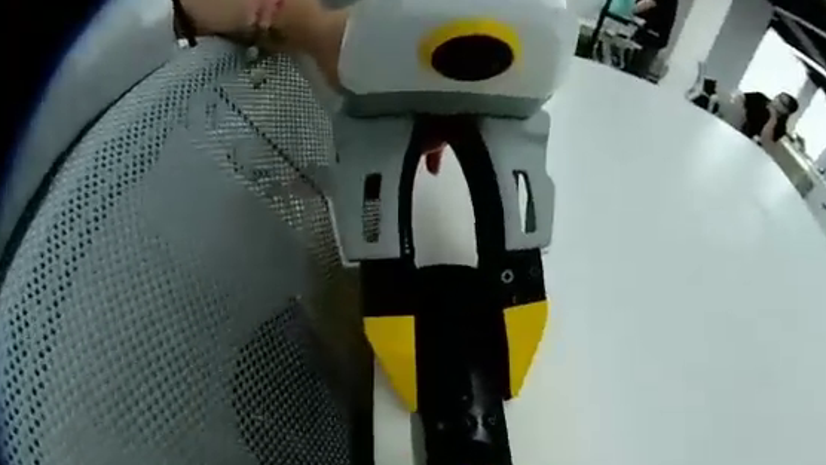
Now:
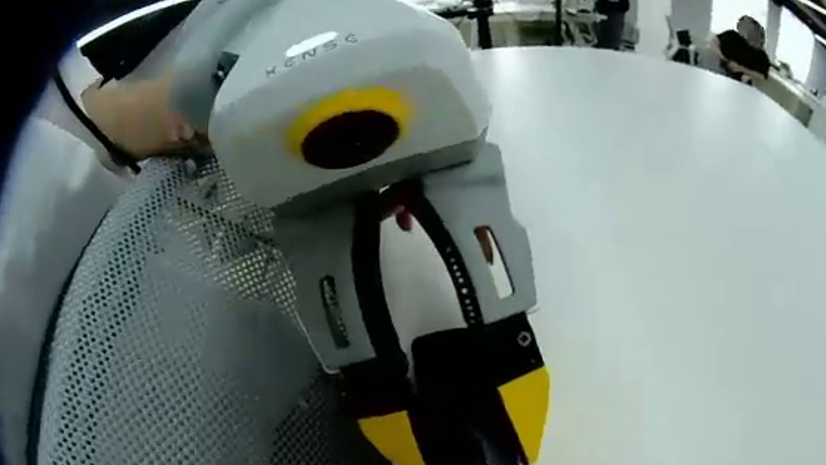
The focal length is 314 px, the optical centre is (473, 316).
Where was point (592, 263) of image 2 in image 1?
[587, 245]
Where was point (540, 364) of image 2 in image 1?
[543, 298]
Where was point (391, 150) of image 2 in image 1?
[493, 80]
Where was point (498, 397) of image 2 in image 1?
[501, 319]
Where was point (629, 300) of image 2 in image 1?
[614, 283]
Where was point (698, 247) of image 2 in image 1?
[680, 259]
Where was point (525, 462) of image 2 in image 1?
[507, 396]
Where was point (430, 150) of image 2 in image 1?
[510, 95]
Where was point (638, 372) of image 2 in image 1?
[615, 343]
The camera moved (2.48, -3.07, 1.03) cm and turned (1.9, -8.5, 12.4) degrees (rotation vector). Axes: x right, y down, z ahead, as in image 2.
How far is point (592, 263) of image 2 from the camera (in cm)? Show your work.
Match in image 1: (587, 245)
Lens distortion: too large to triangulate
Estimated depth ~ 19.4 cm
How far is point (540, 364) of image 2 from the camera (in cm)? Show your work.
Match in image 1: (543, 298)
Lens distortion: small
Without the rotation = (543, 298) rotated by (-1.9, 8.5, -12.4) degrees = (589, 287)
Parallax in y = 287 - 364 = -77 px
Pixels from centre = 287 - 316 = -29 px
Depth = (focal length * move down - pixels from centre * move ahead) / parallax = (314 * (-3.07) - (-29) * 1.03) / (-77) = (-963.98 - (-29.87)) / (-77) = -934.11 / (-77) = 12.1 cm
